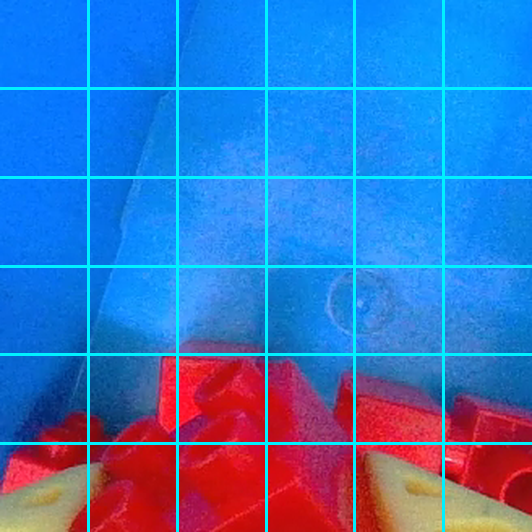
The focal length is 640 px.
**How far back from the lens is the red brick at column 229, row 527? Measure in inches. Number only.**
2.7

